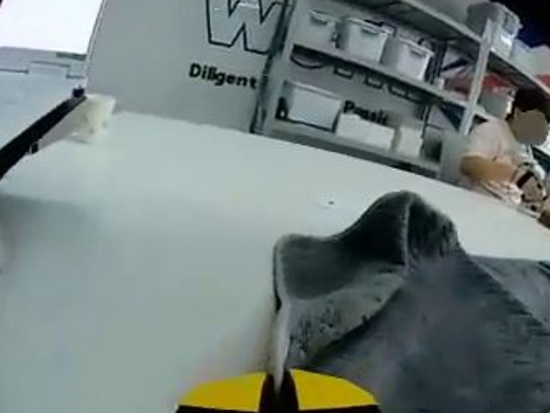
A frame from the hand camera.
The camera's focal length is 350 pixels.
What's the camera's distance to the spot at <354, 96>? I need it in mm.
I'd say 2847 mm.
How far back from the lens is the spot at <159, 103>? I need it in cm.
Around 253 cm.
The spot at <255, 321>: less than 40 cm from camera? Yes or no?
Yes
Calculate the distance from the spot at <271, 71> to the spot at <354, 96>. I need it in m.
That's roughly 0.77 m.
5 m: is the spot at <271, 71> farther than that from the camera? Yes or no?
No
